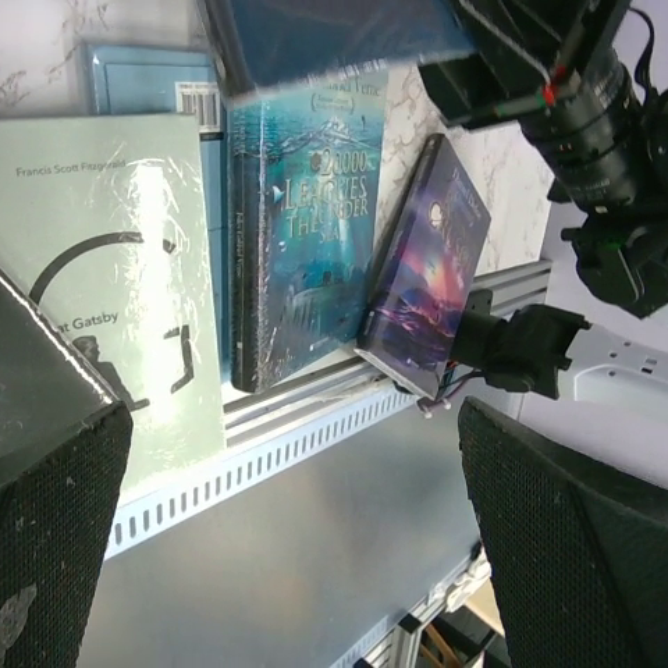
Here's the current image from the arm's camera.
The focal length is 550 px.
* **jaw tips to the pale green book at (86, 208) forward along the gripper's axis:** 14.0 cm
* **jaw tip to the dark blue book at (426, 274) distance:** 38.6 cm
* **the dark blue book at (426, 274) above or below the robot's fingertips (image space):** above
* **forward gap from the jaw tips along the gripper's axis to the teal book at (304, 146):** 22.9 cm
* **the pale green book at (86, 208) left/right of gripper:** left
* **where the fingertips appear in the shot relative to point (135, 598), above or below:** above
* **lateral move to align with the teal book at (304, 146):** 0.6 cm right
